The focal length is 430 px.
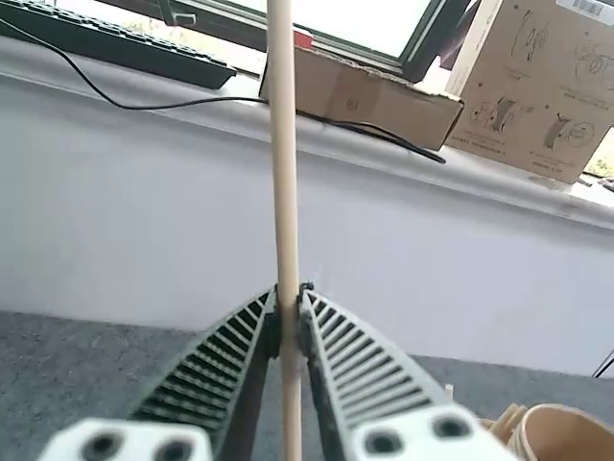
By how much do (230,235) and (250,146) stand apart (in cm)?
10.2

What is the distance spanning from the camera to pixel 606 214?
0.503 metres

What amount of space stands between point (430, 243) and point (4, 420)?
446 millimetres

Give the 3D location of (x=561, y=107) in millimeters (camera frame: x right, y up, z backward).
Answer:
(290, 140, -495)

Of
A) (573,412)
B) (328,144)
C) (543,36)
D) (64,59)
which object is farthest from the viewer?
(543,36)

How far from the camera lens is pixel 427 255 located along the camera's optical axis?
0.520 m

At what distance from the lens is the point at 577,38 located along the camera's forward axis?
0.461m

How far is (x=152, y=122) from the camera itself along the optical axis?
1.322 ft

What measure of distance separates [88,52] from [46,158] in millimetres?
114

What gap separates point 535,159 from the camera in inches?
20.63

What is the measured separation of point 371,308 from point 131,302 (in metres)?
0.283

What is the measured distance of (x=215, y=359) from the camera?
0.321 feet

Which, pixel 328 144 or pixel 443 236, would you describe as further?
pixel 443 236

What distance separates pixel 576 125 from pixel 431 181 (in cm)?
20.5

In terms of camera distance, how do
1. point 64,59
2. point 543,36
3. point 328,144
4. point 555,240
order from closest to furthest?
point 64,59, point 328,144, point 543,36, point 555,240

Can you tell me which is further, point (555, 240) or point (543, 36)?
point (555, 240)

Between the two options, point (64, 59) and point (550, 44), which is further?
point (550, 44)

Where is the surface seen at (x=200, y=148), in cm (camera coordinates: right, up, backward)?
(-10.3, 7.9, -42.1)

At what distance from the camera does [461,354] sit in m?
0.603

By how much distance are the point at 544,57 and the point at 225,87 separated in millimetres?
344

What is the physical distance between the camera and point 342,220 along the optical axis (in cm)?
48.0

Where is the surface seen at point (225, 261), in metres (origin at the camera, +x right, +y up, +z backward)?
(-0.090, -0.035, -0.481)

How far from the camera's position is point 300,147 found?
410 millimetres
